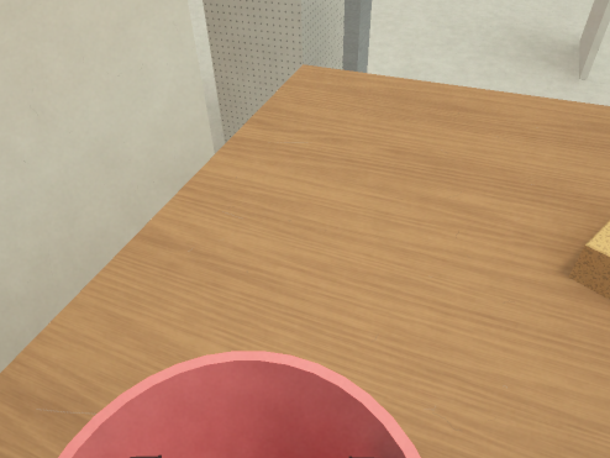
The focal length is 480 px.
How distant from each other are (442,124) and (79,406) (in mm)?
357

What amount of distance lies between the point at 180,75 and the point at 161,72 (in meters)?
0.039

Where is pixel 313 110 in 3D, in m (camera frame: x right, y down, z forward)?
(0.007, -0.113, 0.457)

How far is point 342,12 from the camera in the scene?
1760mm

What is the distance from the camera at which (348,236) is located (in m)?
0.324

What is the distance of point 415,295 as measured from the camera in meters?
0.284

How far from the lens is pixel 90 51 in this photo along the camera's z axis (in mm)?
441

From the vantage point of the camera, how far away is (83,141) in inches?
18.02

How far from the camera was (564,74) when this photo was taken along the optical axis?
254.1 cm

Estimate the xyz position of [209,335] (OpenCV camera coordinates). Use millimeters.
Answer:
(-54, 59, 265)

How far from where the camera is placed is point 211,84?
257.7 centimetres

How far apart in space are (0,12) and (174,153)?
10.41 inches

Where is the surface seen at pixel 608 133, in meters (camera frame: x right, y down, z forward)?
(0.255, -0.080, 0.412)

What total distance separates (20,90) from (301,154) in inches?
9.25

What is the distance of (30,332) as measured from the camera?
450 mm

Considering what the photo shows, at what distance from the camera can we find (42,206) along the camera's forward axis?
430 mm
